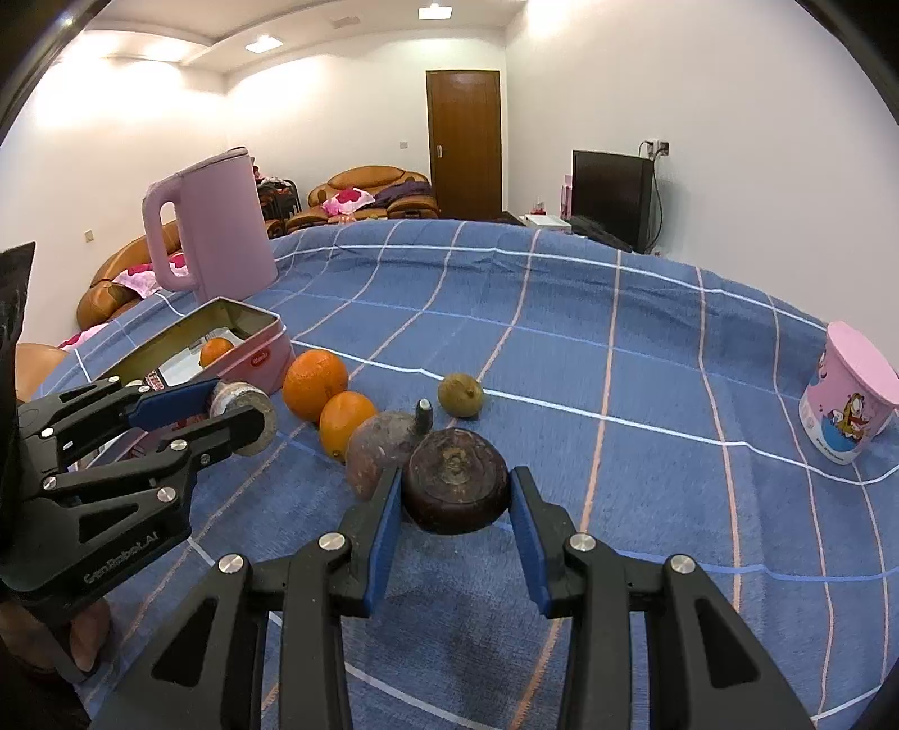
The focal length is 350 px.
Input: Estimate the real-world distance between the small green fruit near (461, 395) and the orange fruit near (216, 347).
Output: roughly 21.6 cm
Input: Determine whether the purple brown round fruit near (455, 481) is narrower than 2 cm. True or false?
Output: false
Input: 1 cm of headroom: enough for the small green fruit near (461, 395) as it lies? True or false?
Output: false
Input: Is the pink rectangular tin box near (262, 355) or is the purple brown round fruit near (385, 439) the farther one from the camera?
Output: the pink rectangular tin box
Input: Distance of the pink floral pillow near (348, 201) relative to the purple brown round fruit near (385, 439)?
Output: roughly 354.4 cm
